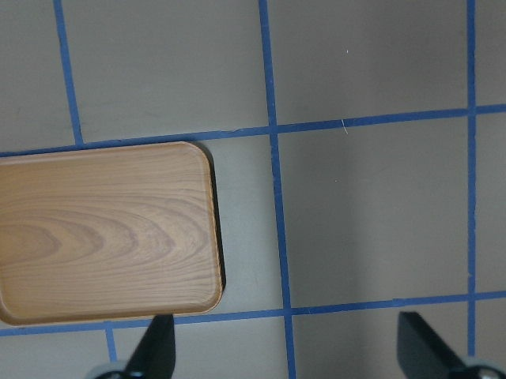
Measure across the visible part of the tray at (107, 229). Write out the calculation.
Real size: about 22.7 cm
Edge pixels: (100, 149), (112, 318)
Apparent size = sqrt((112 - 100)^2 + (318 - 149)^2) = 169 px
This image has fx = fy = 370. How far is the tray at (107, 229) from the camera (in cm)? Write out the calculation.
Distance from the camera = focal length * real size / apparent size = 370 * 22.7 / 169 = 49.7 cm
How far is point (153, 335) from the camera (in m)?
0.129
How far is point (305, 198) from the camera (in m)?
0.464
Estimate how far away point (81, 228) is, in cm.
47.4
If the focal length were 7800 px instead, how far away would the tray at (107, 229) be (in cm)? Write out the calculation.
Distance from the camera = focal length * real size / apparent size = 7800 * 22.7 / 169 = 1047.7 cm
